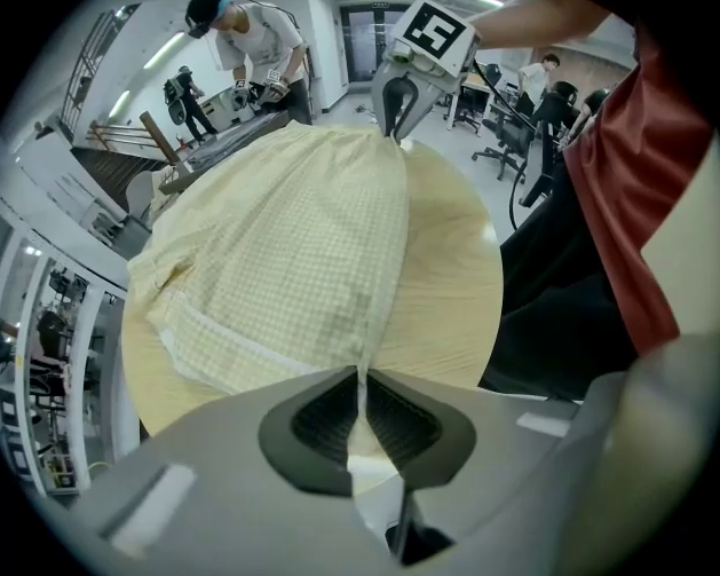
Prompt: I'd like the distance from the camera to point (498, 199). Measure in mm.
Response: 1160 mm

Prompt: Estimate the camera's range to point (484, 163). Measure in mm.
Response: 1366 mm

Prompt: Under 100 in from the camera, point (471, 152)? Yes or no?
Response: yes

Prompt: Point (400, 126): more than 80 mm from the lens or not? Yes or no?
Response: yes

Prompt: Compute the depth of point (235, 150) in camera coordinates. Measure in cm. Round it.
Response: 48 cm

